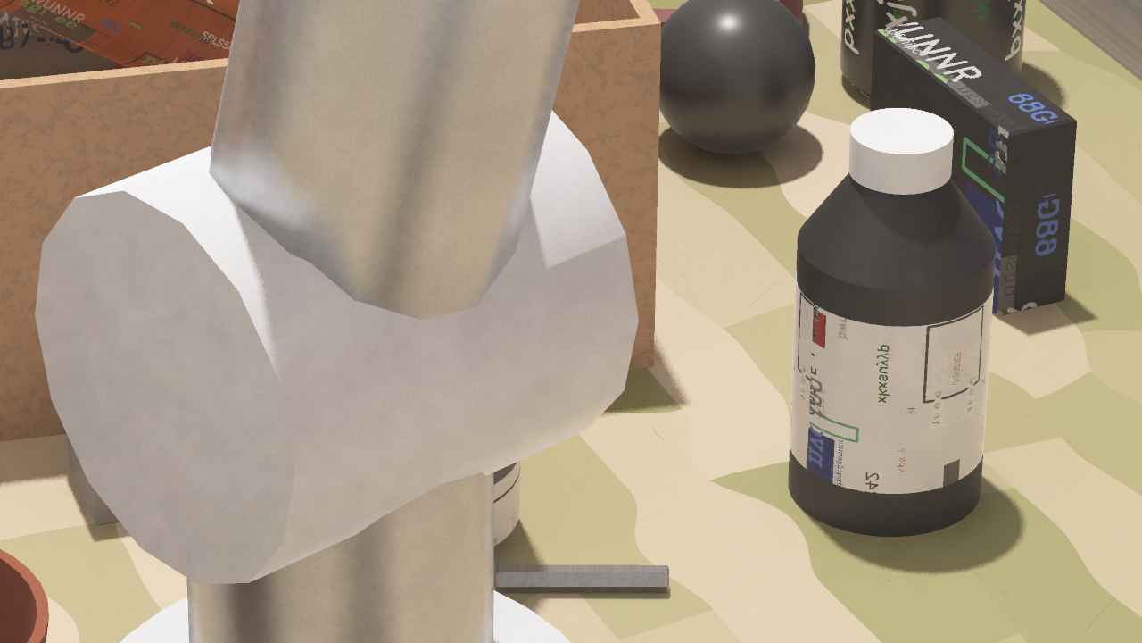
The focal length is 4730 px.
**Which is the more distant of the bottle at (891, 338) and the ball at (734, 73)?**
the ball

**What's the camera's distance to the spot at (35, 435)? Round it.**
approximately 5 ft

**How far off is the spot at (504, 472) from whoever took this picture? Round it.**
approximately 5 ft

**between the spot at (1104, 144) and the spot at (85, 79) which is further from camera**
the spot at (1104, 144)

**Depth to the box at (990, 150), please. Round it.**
approximately 5 ft

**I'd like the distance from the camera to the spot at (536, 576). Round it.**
approximately 5 ft

